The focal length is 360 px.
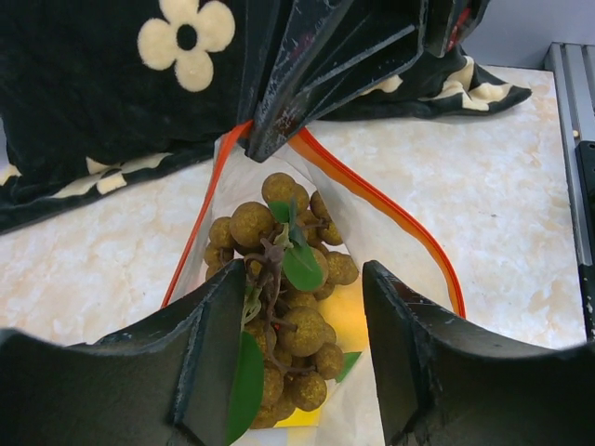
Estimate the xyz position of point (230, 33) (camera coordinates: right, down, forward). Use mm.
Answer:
(-77, -201, 383)

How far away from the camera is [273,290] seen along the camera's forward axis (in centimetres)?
18.6

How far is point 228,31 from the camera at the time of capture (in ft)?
1.25

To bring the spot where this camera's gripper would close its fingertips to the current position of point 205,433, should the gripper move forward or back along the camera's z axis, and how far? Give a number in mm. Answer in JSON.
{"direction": "back", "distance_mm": 57}

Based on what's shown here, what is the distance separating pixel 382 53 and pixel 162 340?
12.9 cm

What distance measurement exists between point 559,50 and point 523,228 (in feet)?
1.15

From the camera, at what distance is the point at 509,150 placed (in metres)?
0.47

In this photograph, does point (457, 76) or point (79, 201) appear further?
point (457, 76)

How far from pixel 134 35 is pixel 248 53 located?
12.66 inches

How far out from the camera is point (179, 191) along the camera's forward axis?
481 mm

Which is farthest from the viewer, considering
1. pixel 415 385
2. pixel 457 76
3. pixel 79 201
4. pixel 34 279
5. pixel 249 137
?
pixel 457 76

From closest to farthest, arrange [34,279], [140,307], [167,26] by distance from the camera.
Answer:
1. [167,26]
2. [140,307]
3. [34,279]

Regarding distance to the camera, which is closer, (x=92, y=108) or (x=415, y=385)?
(x=415, y=385)

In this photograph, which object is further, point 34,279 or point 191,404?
point 34,279

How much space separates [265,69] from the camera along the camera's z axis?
123mm

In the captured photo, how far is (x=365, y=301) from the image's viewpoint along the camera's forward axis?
0.14 meters

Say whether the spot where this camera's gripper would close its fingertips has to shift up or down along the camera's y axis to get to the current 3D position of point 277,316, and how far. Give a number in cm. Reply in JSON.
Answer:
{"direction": "down", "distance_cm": 3.4}

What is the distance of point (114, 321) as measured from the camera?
39.4cm

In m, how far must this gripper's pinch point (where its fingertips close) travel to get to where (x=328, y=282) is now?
0.08

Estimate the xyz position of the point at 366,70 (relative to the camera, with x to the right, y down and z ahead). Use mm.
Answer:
(26, -61, 144)

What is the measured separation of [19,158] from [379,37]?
0.52m

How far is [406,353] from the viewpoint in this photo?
8.4cm

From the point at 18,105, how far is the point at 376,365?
1.587 ft

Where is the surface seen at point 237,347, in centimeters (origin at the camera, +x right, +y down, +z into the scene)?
(-2.4, 4.5, 13.3)

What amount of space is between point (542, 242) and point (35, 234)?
2.017 ft

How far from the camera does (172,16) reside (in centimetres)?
36.8

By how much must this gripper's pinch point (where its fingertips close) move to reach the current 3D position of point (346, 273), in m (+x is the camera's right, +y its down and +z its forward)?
(0.027, 0.013, 0.080)
